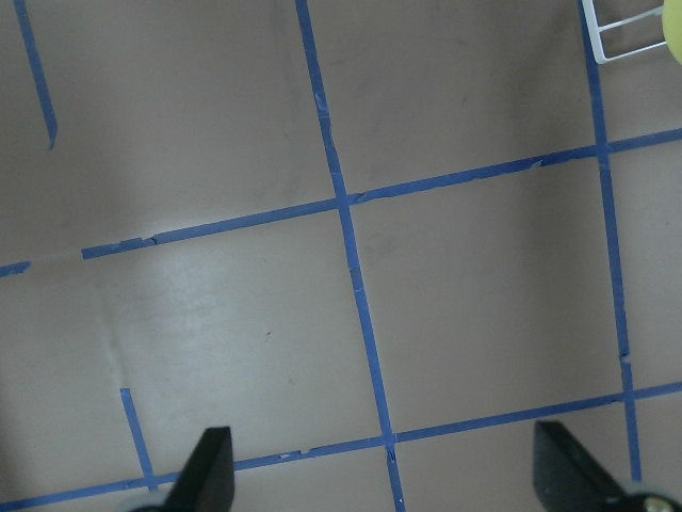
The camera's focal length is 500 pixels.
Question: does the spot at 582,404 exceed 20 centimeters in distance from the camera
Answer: yes

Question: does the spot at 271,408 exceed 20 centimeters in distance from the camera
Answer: yes

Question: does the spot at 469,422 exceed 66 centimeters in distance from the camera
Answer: no

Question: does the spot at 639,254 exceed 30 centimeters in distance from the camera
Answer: yes

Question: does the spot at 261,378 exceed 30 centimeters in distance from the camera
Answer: yes

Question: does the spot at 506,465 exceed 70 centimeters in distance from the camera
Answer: no

